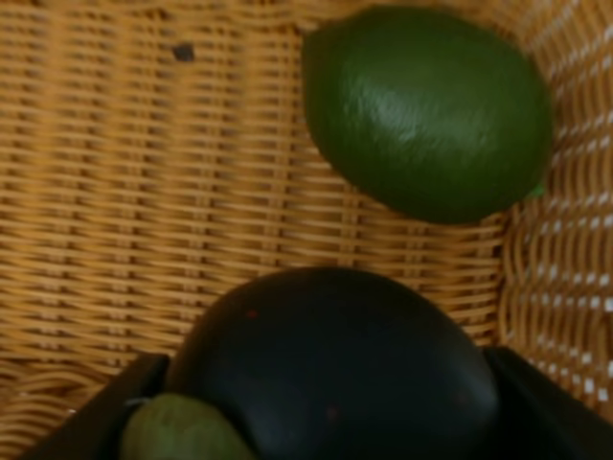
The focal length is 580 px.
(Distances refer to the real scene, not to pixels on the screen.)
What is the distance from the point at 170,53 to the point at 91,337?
11.3cm

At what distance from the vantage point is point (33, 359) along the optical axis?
220 millimetres

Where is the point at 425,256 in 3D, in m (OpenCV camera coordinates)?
(0.046, 0.009, 0.226)

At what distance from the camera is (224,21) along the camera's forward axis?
224 mm

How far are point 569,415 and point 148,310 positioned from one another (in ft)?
0.52

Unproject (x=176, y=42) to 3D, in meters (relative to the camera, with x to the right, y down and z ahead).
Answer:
(-0.050, -0.073, 0.224)

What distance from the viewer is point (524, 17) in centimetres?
21.3

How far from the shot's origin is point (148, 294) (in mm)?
222

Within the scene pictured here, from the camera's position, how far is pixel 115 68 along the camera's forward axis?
0.732 ft

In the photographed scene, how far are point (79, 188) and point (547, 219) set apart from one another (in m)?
0.18

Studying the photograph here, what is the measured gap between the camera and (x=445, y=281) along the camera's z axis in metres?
0.23

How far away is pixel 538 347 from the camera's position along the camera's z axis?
8.38 inches

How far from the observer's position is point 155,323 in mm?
222

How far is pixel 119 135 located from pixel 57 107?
2.5cm
